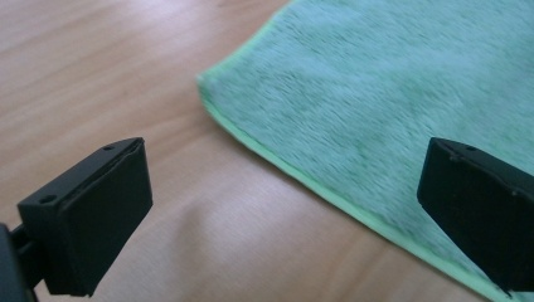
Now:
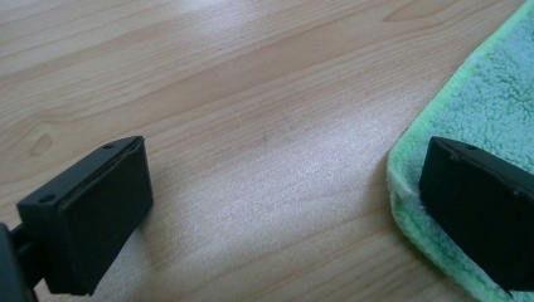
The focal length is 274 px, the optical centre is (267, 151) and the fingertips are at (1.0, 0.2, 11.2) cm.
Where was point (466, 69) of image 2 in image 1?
[270, 26]
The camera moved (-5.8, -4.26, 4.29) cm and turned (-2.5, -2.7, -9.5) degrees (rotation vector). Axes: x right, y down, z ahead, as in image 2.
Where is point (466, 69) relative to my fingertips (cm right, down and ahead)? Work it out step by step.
In image 1: (270, 26)
Lens distortion: small
Corrected for the turn = (270, 26) rotated by (2.5, 2.7, 9.5) degrees = (305, 14)
Parallax in x = 305 - 466 = -161 px
Pixels from centre = 305 - 267 = 38 px
Depth = (focal length × move right - pixels from centre × move ahead) / parallax = (274 × (-5.8) - 38 × 4.29) / (-161) = (-1589.2 - 163.02) / (-161) = -1752.22 / (-161) = 10.9 cm
Right of the camera = (x - centre x) × depth / focal length = (466 - 267) × 10.9 / 274 = 7.9 cm
Down from the camera = (y - centre y) × depth / focal length = (69 - 151) × 10.9 / 274 = -3.3 cm
From the fingertips = (right, down, depth) - fingertips = (7.9, -3.3, 10.9) - (1.0, 0.2, 11.2) = (6.9, -3.5, -0.3) cm
If I closed now, would that point be between the fingertips? no
